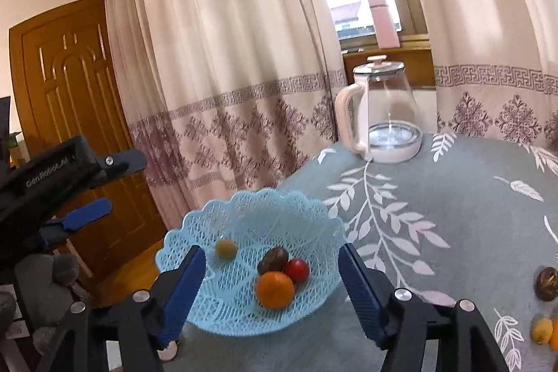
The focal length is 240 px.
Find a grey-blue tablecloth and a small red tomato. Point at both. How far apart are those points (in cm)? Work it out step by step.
Grey-blue tablecloth: at (448, 209), depth ≈ 27.2 cm
Small red tomato: at (296, 270), depth ≈ 24.5 cm
Gap in the image plane ≈ 23.4 cm
Depth gap = 27.2 − 24.5 = 2.7 cm
Total distance = √(gap in the image plane² + depth gap²) = √(23.4² + 2.7²) = 23.6 cm
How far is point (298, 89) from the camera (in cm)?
67.9
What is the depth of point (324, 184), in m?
0.417
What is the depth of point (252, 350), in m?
0.189
